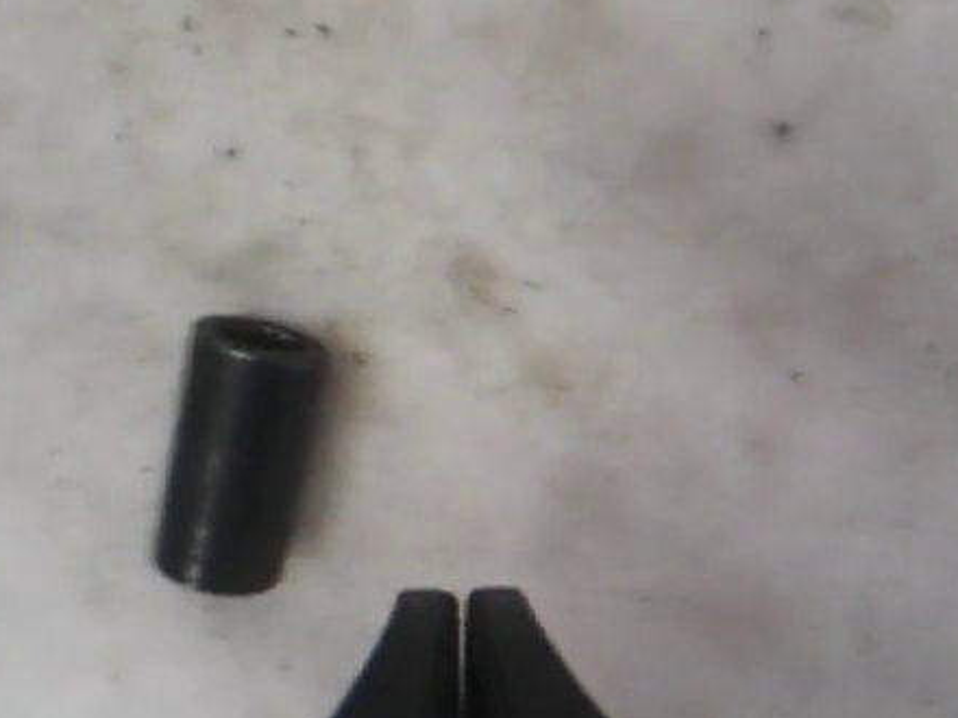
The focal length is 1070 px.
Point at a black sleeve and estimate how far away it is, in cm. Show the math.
Pixel: (244, 453)
Endpoints: (220, 595), (266, 320)
Apparent size = √((266 - 220)² + (595 - 320)²) = 279 px
Real size ≈ 3.7 cm
Distance = focal length × real size / apparent size = 1070 × 3.7 / 279 = 14.2 cm
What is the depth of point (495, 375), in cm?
14.6
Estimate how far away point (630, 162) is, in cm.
13.7
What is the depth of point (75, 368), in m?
0.149
